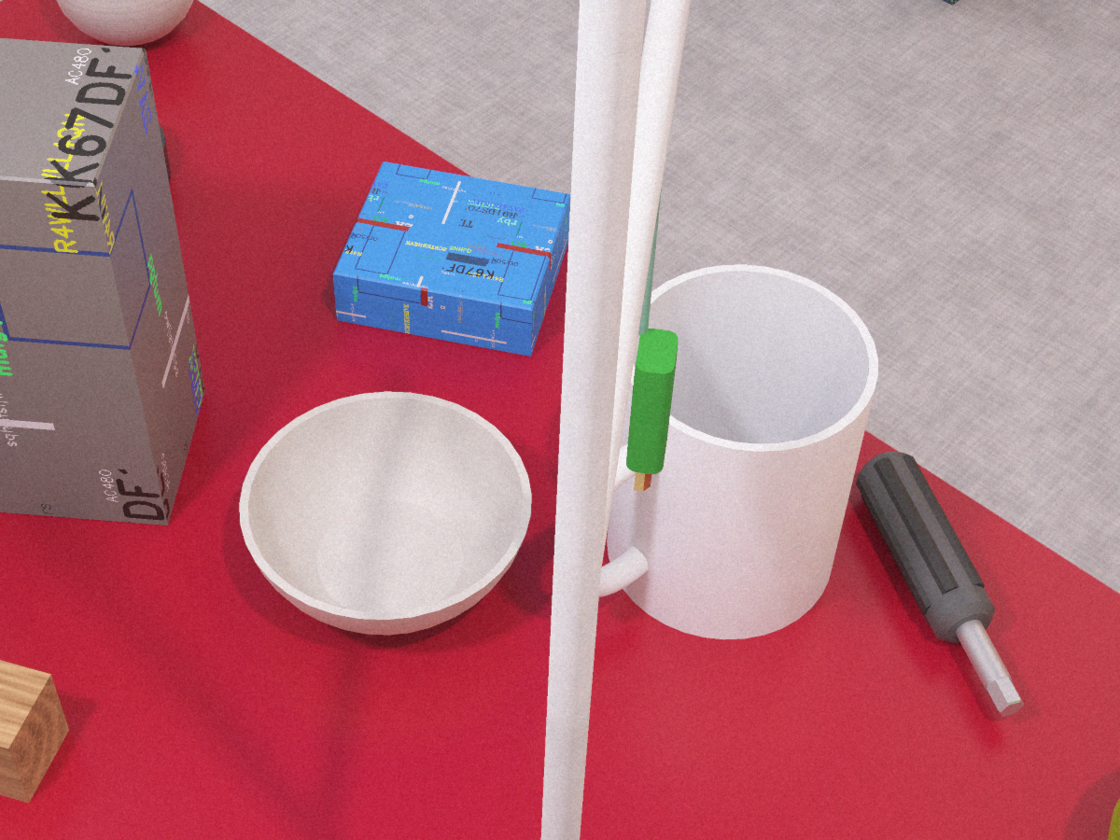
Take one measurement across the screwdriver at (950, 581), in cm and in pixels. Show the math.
Physical size: about 2.3 cm
Endpoints: (916, 600), (974, 569)
Size in pixels = sqrt((974 - 916)^2 + (600 - 569)^2) = 66 px
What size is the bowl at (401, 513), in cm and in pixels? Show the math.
Physical size: about 9.9 cm
Endpoints: (240, 513), (530, 513)
Size in pixels = 530 - 240 = 290 px
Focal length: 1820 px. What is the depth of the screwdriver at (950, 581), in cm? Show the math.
Distance = focal length * physical size / size in pixels = 1820 * 2.3 / 66 = 63.4 cm
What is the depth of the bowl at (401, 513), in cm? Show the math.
Distance = focal length * physical size / size in pixels = 1820 * 9.9 / 290 = 62.1 cm
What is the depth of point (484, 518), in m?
0.66
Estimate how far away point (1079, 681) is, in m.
0.63
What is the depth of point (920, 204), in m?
1.73
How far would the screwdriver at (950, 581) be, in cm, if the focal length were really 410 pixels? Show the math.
Distance = focal length * physical size / size in pixels = 410 * 2.3 / 66 = 14.3 cm
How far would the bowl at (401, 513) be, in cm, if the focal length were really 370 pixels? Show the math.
Distance = focal length * physical size / size in pixels = 370 * 9.9 / 290 = 12.6 cm
